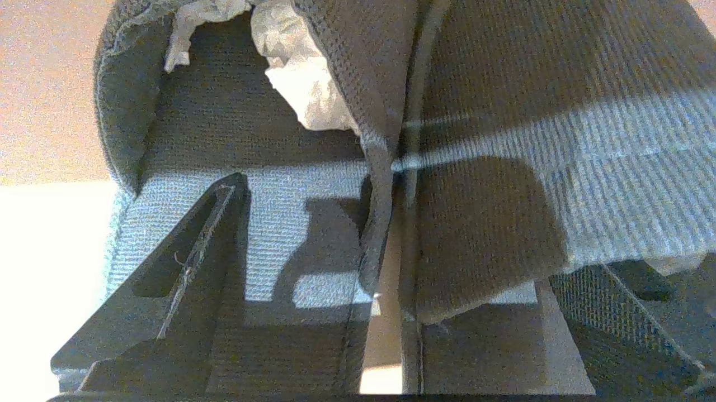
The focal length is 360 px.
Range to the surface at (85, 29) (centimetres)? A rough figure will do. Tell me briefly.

Its depth is about 13 cm.

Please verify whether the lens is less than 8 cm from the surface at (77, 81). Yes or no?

No

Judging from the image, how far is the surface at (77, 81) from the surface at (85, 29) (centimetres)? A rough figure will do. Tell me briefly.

Straight line: 2 cm.

